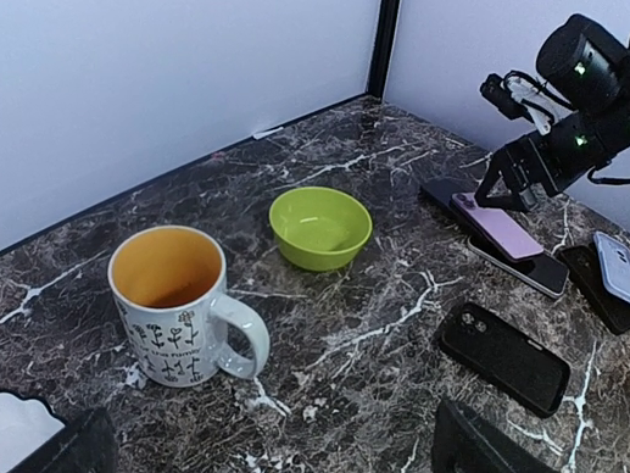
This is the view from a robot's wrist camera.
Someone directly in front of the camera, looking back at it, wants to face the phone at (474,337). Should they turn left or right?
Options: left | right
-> left
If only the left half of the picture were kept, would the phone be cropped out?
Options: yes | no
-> yes
